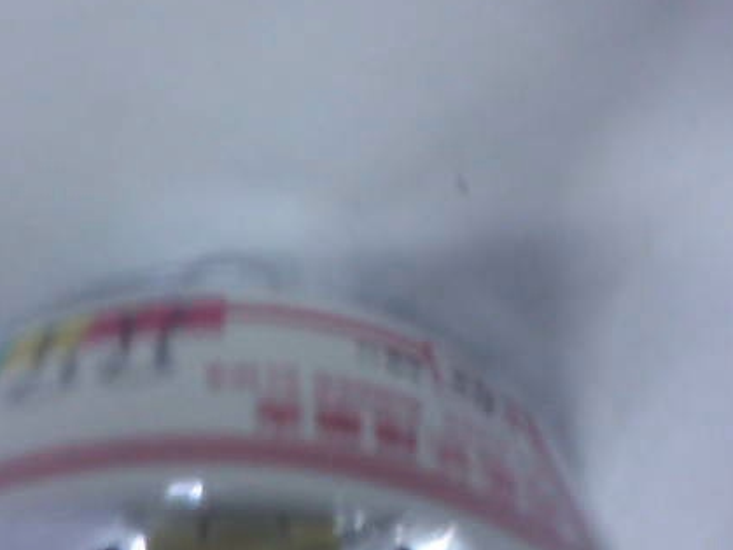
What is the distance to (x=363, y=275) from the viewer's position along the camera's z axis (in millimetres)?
101

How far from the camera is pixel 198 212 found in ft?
0.31

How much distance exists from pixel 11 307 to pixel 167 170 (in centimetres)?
2.7

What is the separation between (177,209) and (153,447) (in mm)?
28

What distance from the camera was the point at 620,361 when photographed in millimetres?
109

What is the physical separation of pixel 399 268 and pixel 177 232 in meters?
0.03

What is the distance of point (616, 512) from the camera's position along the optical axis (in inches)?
4.63

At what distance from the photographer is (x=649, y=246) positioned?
103mm

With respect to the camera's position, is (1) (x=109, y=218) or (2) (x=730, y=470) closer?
(1) (x=109, y=218)

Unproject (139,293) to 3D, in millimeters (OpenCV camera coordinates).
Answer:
(-28, 2, 99)

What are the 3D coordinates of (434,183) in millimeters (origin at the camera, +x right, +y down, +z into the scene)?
(8, -11, 97)

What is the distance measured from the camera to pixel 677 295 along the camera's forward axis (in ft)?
0.35

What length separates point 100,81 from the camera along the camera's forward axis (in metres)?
0.09

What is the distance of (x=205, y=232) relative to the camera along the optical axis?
97 millimetres

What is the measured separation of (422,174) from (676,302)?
0.04 m

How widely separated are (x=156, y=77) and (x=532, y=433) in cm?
6.8

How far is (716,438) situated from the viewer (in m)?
0.12

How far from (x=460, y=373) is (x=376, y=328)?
1.3 centimetres

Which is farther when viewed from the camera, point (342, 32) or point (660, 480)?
point (660, 480)

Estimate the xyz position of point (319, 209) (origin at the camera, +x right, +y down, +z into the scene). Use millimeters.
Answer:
(-6, -8, 97)
